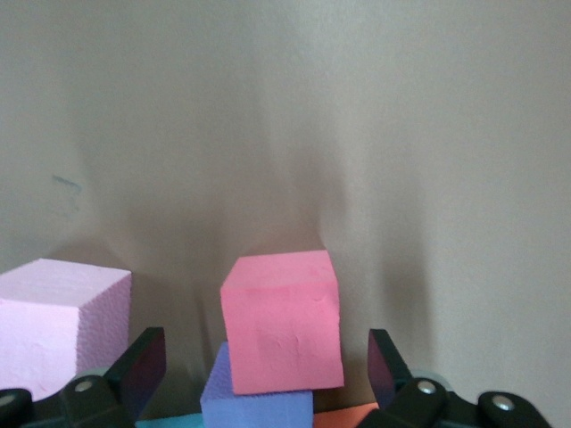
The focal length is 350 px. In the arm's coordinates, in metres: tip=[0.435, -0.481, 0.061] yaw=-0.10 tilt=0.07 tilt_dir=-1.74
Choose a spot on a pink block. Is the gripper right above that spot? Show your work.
Pink block: at (280, 298)
Going straight down, the gripper lands at: (268, 335)
Offset right in the image ≈ 0.007 m
Offset up in the image ≈ 0.020 m
Image right, in the arm's axes = (cos(yaw), sin(yaw)) = (cos(-0.10), sin(-0.10)) = (0.995, -0.100)
Image up, in the arm's axes = (-sin(yaw), cos(yaw)) = (0.100, 0.995)
Move = offset right × image right + offset up × image up = 0.007 × (0.995, -0.100) + 0.020 × (0.100, 0.995) = (0.009, 0.019) m
Target = tip + move = (0.435, -0.481) + (0.009, 0.019) = (0.444, -0.462) m
Length of the move = √(0.009² + 0.019²) = 0.021 m
Lined up (within 0.02 m)? 0.021 ≥ 0.02, so no
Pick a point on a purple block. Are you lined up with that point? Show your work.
Purple block: at (225, 409)
Going straight down, the gripper lands at: (268, 335)
Offset right in the image ≈ -0.023 m
Offset up in the image ≈ -0.041 m
Image right, in the arm's axes = (cos(yaw), sin(yaw)) = (cos(-0.10), sin(-0.10)) = (0.995, -0.100)
Image up, in the arm's axes = (-sin(yaw), cos(yaw)) = (0.100, 0.995)
Move = offset right × image right + offset up × image up = -0.023 × (0.995, -0.100) + (-0.041) × (0.100, 0.995) = (-0.027, -0.038) m
Target = tip + move = (0.435, -0.481) + (-0.027, -0.038) = (0.408, -0.519) m
Length of the move = √((-0.027)² + (-0.038)²) = 0.047 m
Lined up (within 0.02 m)? 0.047 ≥ 0.02, so no
